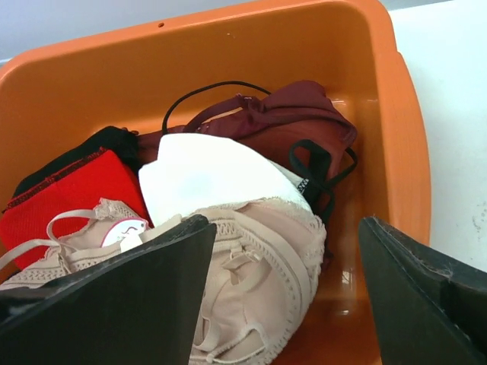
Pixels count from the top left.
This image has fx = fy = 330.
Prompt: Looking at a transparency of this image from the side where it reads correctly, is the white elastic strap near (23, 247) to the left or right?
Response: left

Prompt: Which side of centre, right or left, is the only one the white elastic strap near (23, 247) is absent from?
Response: right

